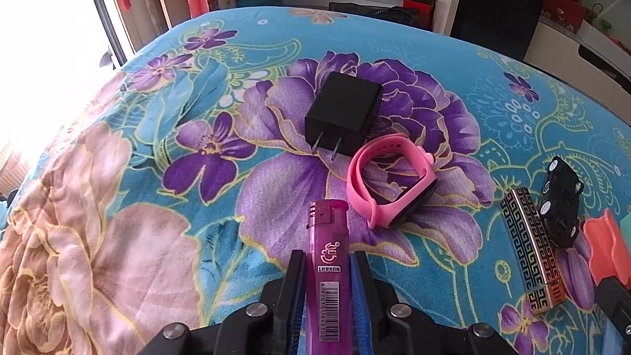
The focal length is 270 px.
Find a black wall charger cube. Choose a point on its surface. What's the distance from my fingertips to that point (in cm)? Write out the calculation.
Where the fingertips would meet: pixel (324, 257), depth ≈ 13.1 cm
Black wall charger cube: pixel (343, 110), depth ≈ 16.7 cm
Forward = object depth - fingertip depth = 16.7 - 13.1 = 3.6 cm
Right of the fingertips ≈ 1.2 cm
Down from the fingertips ≈ -8.3 cm
Straight-line distance = sqrt(forward^2 + right^2 + down^2) = sqrt(3.6^2 + 1.2^2 + (-8.3)^2) = 9.1 cm
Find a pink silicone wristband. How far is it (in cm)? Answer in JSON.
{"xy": [380, 215], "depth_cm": 13.8}
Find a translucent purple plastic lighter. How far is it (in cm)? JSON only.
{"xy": [328, 293], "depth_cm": 10.9}
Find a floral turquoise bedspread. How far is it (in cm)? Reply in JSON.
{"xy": [163, 209], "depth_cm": 15.0}
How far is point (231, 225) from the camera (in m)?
0.147
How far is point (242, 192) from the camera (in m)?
0.159
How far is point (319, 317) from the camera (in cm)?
10.4
